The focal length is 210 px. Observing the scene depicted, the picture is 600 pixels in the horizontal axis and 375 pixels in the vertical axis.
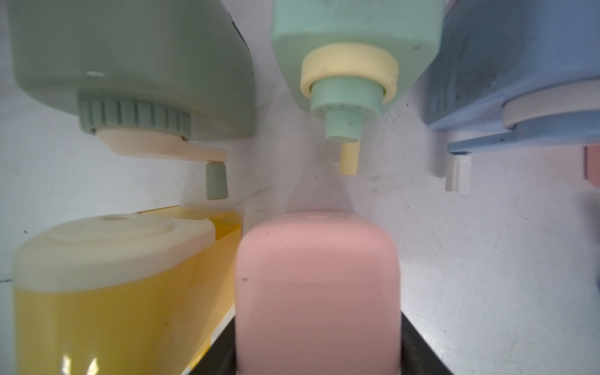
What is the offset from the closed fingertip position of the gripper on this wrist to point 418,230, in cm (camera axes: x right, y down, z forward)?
(6.7, -2.6, 3.6)

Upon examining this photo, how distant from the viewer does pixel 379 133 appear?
13.0 centimetres

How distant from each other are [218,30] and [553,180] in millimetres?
195

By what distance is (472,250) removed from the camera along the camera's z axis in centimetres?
13.0

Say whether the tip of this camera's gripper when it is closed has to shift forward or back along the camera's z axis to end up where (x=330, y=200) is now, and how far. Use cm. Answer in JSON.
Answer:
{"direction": "forward", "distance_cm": 3.8}

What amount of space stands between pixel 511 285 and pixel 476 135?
90 mm

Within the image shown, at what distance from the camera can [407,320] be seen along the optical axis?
71mm

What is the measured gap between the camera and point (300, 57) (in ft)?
0.21

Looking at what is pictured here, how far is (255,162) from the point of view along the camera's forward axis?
0.444 feet

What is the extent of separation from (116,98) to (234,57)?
0.05 m

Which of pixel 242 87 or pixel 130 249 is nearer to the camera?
pixel 130 249

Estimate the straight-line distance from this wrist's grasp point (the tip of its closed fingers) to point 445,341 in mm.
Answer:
102

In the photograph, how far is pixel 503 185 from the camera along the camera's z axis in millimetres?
127

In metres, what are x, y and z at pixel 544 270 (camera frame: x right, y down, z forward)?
(0.143, 0.047, 0.128)

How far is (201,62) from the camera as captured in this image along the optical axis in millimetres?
76

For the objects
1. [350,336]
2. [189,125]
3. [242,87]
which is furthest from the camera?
[242,87]

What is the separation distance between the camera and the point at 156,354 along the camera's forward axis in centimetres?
7.5

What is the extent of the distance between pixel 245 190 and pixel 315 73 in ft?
0.30

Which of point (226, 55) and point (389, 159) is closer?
point (226, 55)

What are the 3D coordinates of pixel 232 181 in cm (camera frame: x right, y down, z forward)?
(-5.1, -0.4, 13.7)

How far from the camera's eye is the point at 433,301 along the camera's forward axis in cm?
13.3

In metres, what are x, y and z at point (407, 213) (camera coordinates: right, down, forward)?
(0.060, 0.015, 0.131)

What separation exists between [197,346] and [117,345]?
4.0 centimetres

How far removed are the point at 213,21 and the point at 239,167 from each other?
73 millimetres

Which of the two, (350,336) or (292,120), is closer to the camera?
(350,336)

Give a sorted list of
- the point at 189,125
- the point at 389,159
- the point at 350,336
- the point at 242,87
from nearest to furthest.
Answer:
the point at 350,336
the point at 189,125
the point at 242,87
the point at 389,159

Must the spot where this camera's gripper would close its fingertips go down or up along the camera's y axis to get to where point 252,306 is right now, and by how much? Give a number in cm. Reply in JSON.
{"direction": "up", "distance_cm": 1.9}
